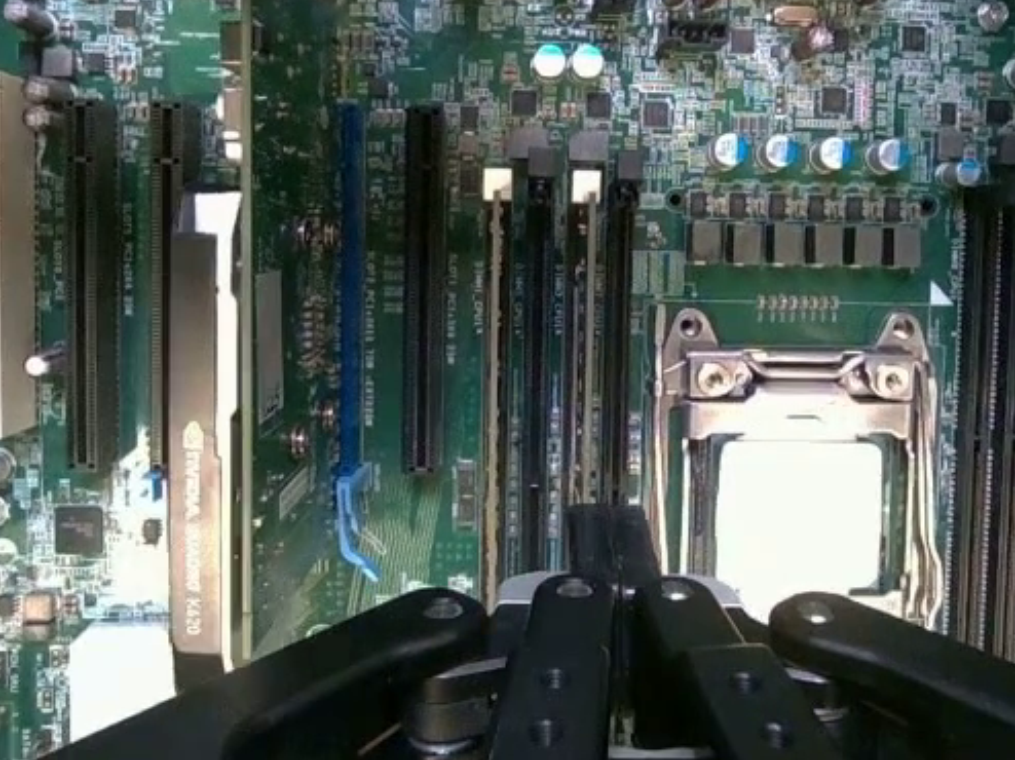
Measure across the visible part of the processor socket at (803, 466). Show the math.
Real size ≈ 6.7 cm
Opposite edges: (684, 464), (933, 469)
Size in the image = √((933 − 684)² + (469 − 464)²) = 249 px
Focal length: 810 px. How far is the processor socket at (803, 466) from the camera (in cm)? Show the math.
Depth = focal length × real size ÷ size in the image = 810 × 6.7 ÷ 249 = 21.8 cm
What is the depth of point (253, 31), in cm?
13.2
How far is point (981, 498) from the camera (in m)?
0.211
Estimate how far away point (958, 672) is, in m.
0.090
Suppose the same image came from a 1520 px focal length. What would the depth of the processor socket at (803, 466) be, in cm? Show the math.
Depth = focal length × real size ÷ size in the image = 1520 × 6.7 ÷ 249 = 40.9 cm
